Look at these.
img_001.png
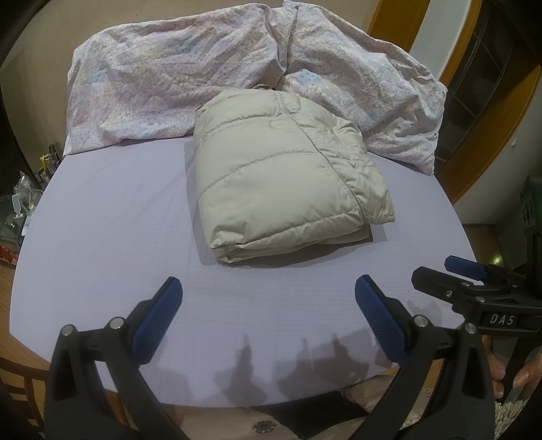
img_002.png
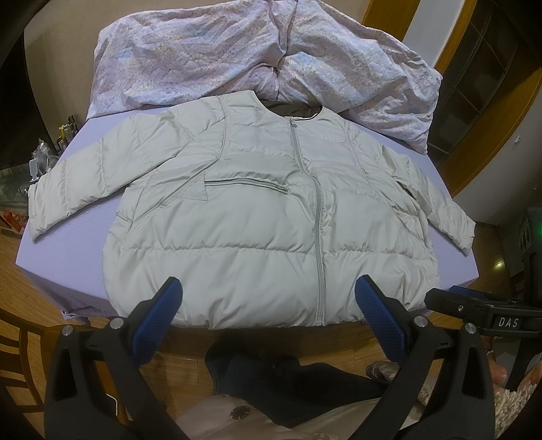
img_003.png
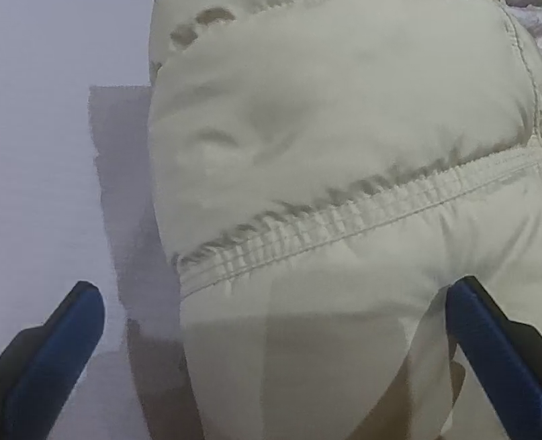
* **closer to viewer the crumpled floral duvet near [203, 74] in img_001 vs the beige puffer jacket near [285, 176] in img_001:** beige puffer jacket
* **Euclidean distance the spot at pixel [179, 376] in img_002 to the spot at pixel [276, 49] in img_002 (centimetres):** 126.1
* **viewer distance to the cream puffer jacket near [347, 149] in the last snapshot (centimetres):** 10.6
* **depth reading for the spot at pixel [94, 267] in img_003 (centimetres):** 13.9
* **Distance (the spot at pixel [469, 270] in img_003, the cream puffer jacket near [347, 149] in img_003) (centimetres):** 5.0
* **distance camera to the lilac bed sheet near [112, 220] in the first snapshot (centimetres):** 27.5
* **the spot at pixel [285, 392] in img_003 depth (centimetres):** 10.2
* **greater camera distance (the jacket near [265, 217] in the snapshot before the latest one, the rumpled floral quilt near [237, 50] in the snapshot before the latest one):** rumpled floral quilt
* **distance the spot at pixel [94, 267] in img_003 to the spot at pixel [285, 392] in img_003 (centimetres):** 8.1
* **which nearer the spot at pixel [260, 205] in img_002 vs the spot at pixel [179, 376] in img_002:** spot at pixel [260, 205] in img_002
